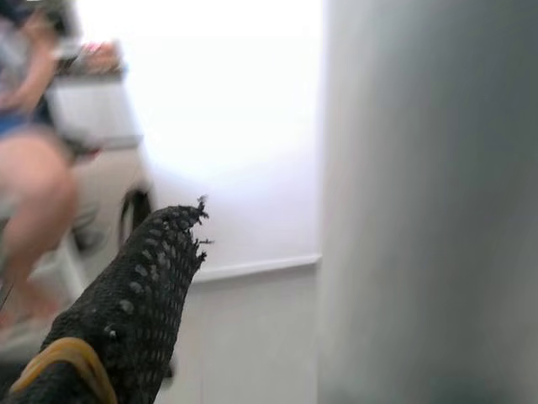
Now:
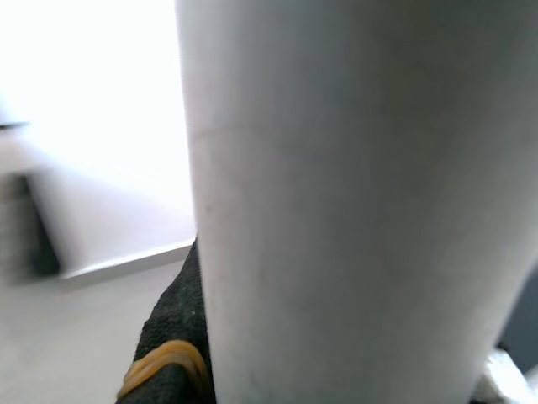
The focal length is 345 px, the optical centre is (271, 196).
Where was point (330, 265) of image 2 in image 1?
out of view
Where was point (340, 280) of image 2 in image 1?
out of view
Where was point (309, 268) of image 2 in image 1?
out of view
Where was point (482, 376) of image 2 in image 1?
out of view
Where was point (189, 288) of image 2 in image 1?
on the gripper
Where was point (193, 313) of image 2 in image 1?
on the gripper
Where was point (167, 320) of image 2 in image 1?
on the gripper
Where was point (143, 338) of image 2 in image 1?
on the gripper
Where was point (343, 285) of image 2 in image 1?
out of view
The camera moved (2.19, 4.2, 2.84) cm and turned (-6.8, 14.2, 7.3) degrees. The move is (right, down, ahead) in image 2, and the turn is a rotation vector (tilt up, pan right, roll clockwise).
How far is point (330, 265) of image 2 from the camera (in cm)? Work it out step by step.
Match in image 1: out of view, so can't triangulate
Depth ≈ 6.0 cm
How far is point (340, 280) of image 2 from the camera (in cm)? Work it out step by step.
Match in image 1: out of view, so can't triangulate
Depth ≈ 6.1 cm
